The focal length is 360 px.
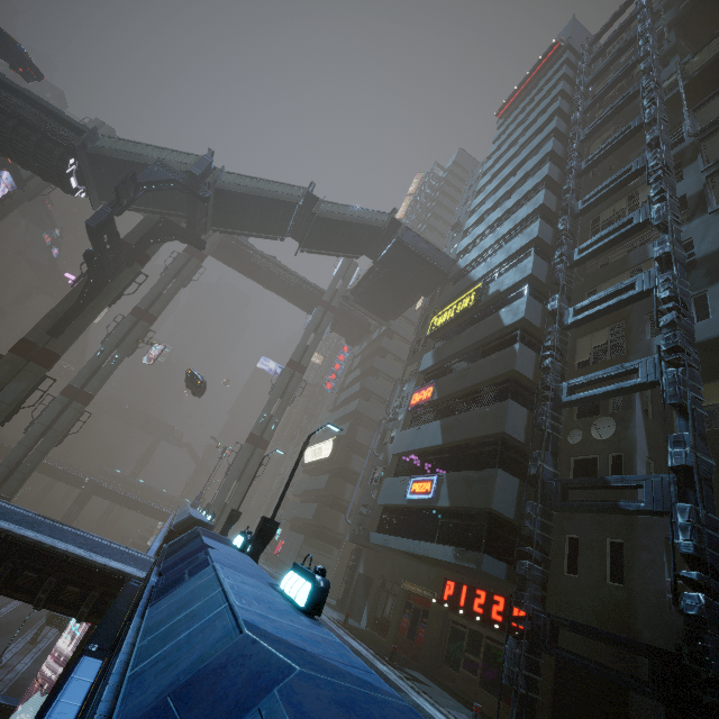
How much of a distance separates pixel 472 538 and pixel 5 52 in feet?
135

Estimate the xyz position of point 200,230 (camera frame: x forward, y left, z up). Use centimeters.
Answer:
(2800, 1238, 1002)

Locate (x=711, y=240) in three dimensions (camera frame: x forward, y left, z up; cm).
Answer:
(1397, -1369, 461)

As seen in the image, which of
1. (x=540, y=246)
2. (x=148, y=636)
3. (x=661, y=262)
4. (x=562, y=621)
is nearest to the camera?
(x=148, y=636)

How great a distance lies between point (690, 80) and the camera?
20016 mm

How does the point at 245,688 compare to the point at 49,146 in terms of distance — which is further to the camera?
the point at 49,146

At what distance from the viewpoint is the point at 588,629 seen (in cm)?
938

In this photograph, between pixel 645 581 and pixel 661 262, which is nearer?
pixel 645 581

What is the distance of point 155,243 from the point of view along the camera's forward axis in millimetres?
26281

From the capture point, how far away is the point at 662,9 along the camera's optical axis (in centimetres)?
2623

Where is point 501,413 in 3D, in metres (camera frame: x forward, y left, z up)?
(14.89, -5.89, -2.26)

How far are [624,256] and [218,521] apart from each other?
35.1 metres

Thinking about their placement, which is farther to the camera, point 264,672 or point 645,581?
point 645,581

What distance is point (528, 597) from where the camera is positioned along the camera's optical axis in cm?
1101

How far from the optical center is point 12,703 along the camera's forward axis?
15.6 meters

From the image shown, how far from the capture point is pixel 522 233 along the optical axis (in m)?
21.4

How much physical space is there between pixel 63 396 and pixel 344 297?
28162 millimetres

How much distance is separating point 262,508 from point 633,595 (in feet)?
221

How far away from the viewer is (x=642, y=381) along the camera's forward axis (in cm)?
1145

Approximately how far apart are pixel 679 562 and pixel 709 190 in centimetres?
1499

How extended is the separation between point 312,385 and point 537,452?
215 ft

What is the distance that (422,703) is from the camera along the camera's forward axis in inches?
436

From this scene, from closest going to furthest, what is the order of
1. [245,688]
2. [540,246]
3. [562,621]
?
1. [245,688]
2. [562,621]
3. [540,246]
